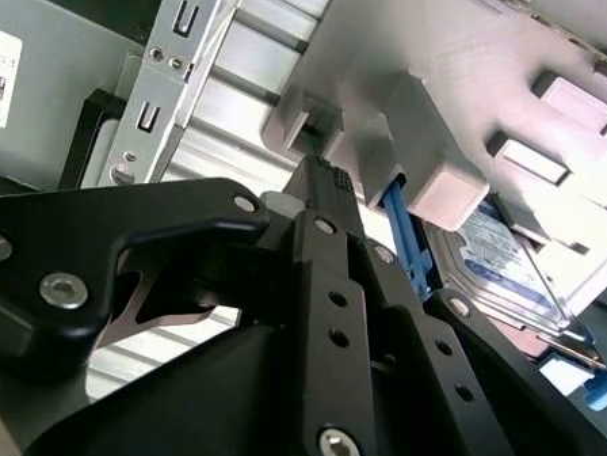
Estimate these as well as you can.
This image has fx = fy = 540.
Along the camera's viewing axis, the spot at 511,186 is 15.3 inches out.
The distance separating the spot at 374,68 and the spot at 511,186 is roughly 5.2 inches.
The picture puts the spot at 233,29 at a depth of 13.3 inches.
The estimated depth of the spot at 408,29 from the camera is 13.1 inches.
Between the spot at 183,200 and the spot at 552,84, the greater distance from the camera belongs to the spot at 552,84.
